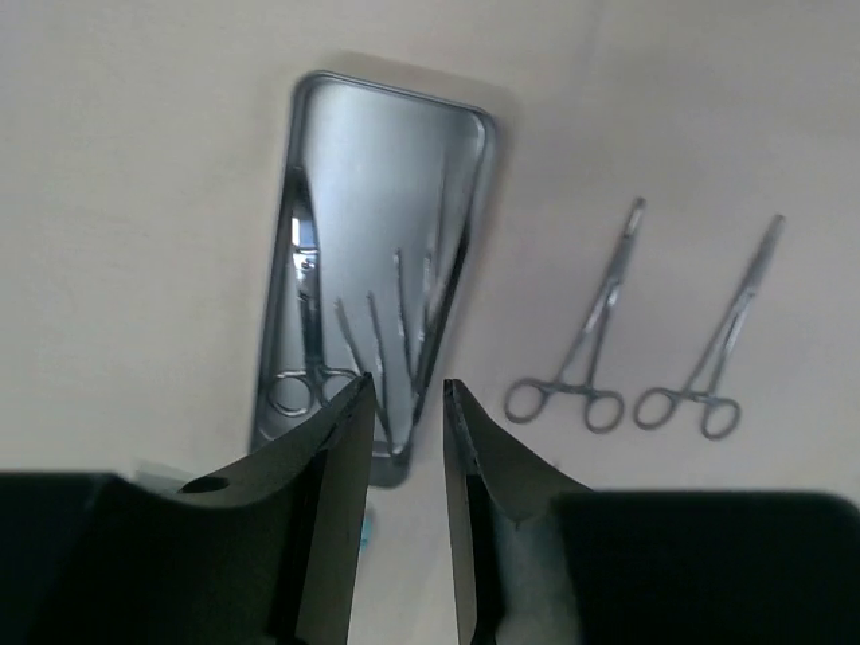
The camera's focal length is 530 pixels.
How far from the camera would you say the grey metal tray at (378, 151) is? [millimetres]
Roughly 247 millimeters from the viewpoint.
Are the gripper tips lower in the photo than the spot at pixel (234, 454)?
No.
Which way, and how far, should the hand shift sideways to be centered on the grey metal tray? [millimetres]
For the grey metal tray: 19 millimeters left.
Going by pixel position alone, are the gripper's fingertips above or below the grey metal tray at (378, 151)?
In the shot, the gripper's fingertips are below the grey metal tray at (378, 151).
